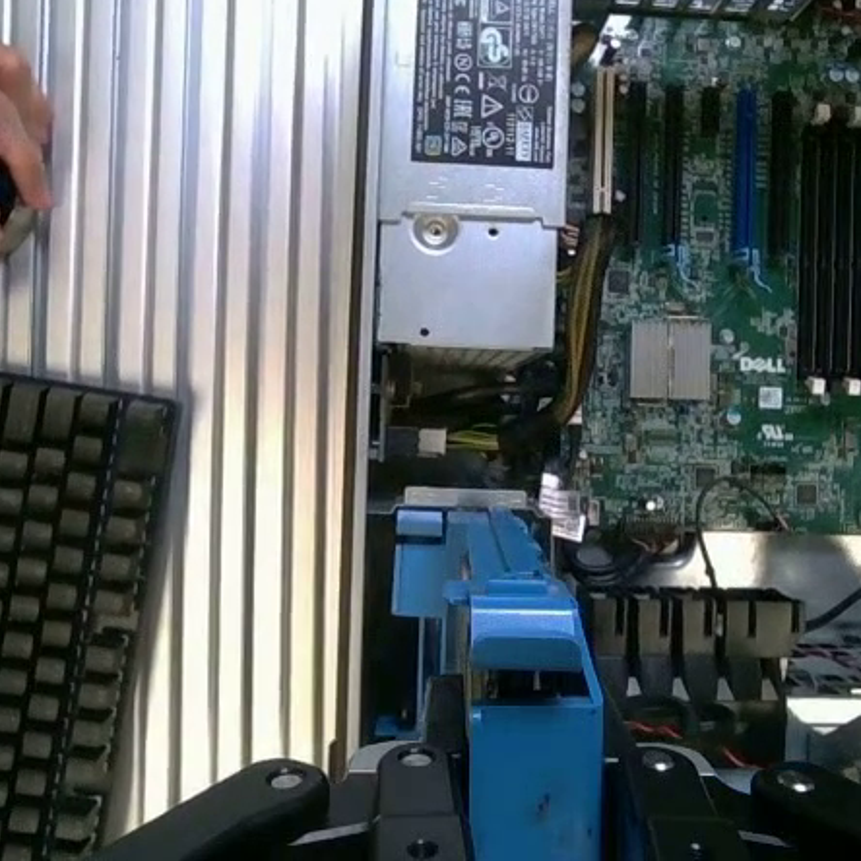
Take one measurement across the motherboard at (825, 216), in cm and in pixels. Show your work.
Actual size ≈ 28.6 cm
Edges: (825, 16), (825, 532)
Size in the image = 532 - 16 = 516 px
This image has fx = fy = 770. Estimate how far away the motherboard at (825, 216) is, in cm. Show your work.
Distance = focal length × actual size / size in the image = 770 × 28.6 / 516 = 42.7 cm
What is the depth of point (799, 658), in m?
0.388
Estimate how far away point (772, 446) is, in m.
0.416
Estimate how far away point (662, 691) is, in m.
0.331
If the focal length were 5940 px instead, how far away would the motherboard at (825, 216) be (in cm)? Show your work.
Distance = focal length × actual size / size in the image = 5940 × 28.6 / 516 = 329.2 cm
